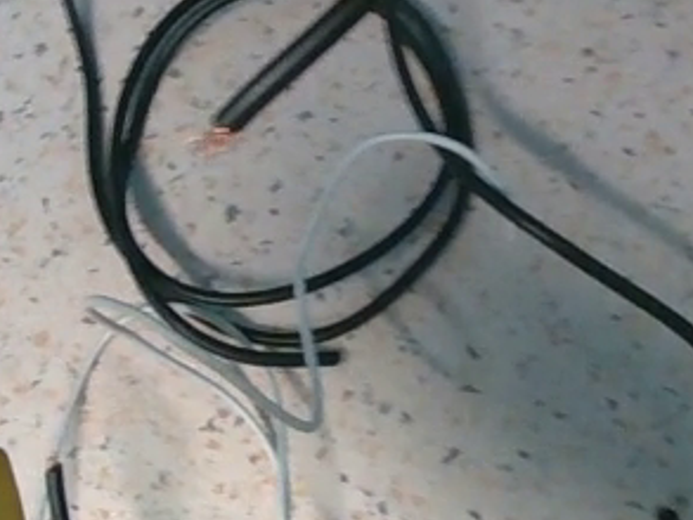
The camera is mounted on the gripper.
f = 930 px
Which of pixel column 566, row 339 and pixel column 50, row 5 is at the greater distance from the camera?
=> pixel column 50, row 5
I want to know how far pixel column 150, row 187 is from the camera. Measure in mm.
=> 220
How far is pixel column 50, row 5 to pixel column 322, row 322? Measure in mm.
=> 108
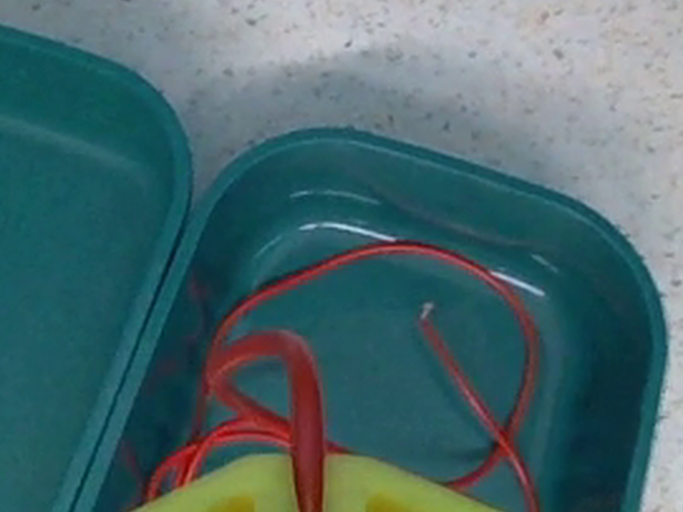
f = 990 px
I want to know how far pixel column 500, row 500 is from the camera. Measure in mm.
=> 376
How far is pixel column 265, row 450 to pixel column 472, row 8? Measure in mm.
=> 210
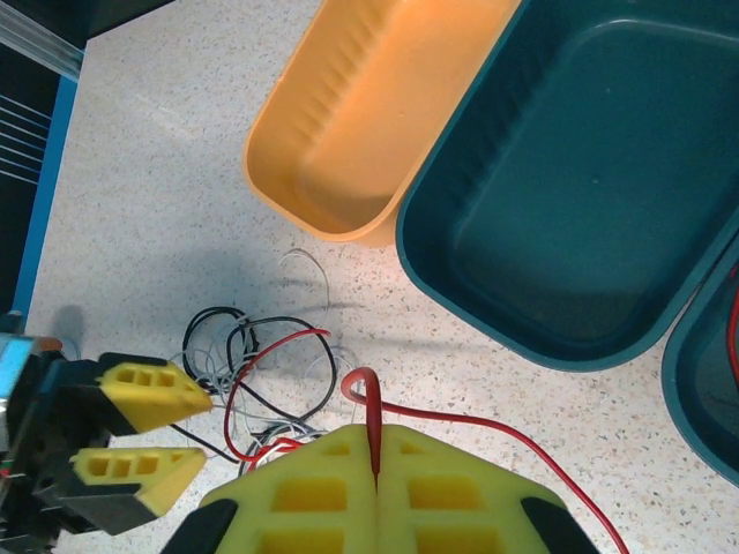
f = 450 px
I want to know how far pixel column 574, row 79 is from the camera. Measure in mm.
=> 317
How far is pixel column 446, row 302 to pixel column 151, row 136? Measure in mm.
=> 475
